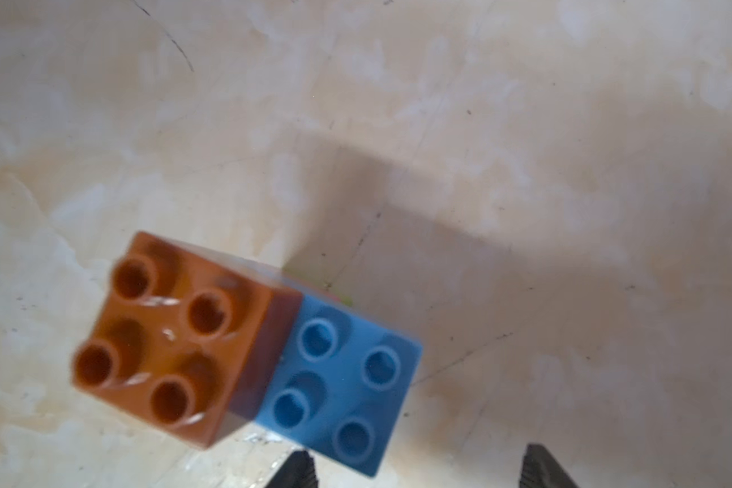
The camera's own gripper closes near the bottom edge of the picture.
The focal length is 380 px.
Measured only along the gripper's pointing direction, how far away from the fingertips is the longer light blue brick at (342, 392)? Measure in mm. 6 millimetres
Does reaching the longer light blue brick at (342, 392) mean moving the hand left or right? left
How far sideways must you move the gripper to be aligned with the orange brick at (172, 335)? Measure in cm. left: 4.8 centimetres
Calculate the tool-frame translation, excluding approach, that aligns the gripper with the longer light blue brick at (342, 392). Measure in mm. left: 17 millimetres, up: 21 millimetres
